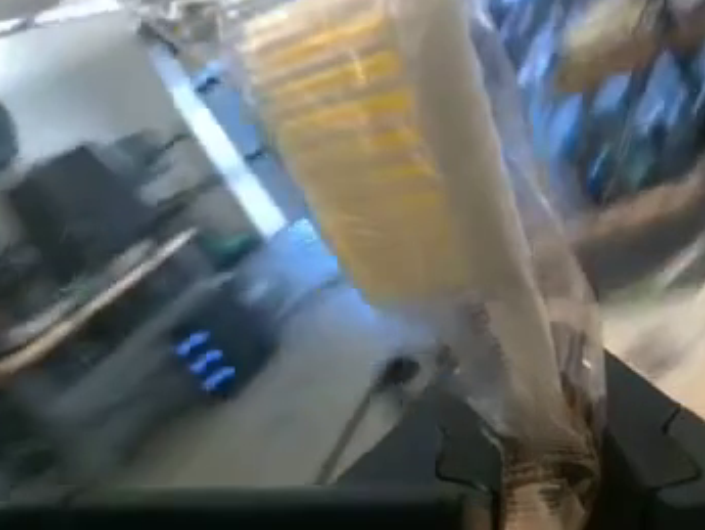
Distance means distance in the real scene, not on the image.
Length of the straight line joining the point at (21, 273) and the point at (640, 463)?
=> Approx. 4.00 m
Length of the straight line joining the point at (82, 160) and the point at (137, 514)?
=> Approx. 4.20 m
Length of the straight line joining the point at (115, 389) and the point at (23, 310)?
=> Approx. 0.60 m
